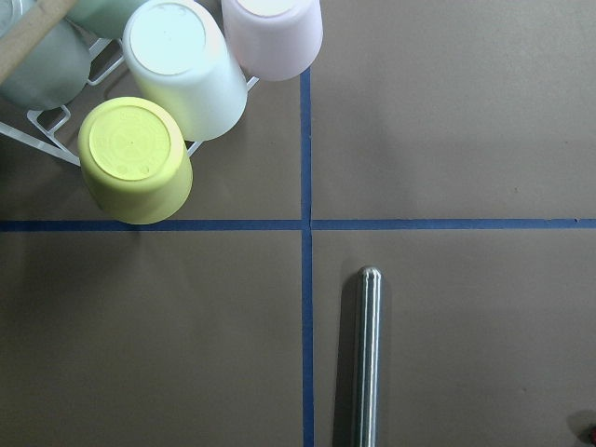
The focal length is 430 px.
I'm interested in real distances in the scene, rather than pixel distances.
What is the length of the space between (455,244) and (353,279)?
105mm

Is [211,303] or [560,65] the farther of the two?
[560,65]

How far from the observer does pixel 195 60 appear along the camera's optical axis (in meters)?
0.250

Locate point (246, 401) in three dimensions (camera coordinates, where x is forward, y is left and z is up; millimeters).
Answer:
(395, 47, -160)

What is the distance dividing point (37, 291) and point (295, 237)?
0.238 metres

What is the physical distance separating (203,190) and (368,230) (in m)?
0.159

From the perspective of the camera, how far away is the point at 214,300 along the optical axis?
39.8cm

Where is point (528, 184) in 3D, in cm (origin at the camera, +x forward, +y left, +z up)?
(42.2, -22.4, 4.0)

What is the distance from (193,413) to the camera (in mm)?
391

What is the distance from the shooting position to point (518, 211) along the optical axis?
420mm

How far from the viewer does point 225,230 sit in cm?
40.2

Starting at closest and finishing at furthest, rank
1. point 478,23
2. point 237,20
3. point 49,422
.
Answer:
point 237,20, point 49,422, point 478,23

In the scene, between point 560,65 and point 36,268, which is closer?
point 36,268

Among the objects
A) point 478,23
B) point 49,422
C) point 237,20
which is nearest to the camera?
point 237,20

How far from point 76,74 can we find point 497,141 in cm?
37.3

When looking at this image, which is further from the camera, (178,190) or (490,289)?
(490,289)

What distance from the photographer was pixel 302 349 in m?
0.400

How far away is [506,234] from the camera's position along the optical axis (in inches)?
16.45

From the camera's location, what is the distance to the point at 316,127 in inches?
16.24

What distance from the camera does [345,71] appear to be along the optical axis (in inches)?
16.42

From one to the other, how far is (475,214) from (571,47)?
0.651ft

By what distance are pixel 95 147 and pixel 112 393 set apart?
25.0cm

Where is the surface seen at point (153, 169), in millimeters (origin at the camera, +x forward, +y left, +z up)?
(248, 83, 33)
